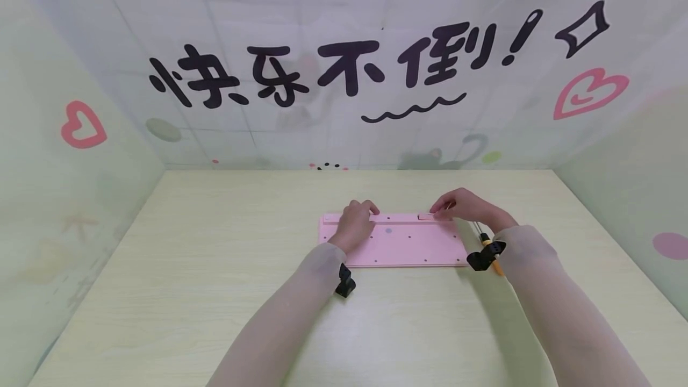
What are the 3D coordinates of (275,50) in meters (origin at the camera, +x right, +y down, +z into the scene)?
(-0.105, -0.236, 0.376)

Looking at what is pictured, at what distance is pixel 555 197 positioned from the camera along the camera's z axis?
1.876ft

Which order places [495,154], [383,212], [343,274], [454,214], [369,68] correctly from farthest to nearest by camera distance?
[495,154]
[383,212]
[454,214]
[369,68]
[343,274]

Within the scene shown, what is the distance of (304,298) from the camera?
306 millimetres

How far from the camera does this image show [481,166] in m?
0.63

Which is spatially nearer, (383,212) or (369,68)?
(369,68)

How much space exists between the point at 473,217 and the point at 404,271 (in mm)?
160

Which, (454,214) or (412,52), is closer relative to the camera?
(412,52)

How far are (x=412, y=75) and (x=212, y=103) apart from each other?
356 mm

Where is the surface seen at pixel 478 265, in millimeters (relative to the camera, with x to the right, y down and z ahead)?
(213, 129, 398)

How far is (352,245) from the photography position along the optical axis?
0.40 meters

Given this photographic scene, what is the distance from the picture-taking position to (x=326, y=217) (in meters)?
0.50

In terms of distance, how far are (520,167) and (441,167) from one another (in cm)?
20.9

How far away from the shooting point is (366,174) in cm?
60.0

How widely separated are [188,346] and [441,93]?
0.61 metres

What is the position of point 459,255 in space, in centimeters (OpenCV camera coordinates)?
(21.3, 13.0, 46.5)

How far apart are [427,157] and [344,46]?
0.34 metres

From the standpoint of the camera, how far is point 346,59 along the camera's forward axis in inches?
15.40

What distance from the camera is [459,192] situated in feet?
1.51

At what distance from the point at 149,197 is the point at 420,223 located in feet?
1.94

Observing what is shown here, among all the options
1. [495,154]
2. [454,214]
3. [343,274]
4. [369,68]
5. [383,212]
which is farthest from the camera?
[495,154]

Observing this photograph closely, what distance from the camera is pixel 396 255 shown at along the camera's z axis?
46.3 centimetres

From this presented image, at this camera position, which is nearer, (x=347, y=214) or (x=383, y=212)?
(x=347, y=214)
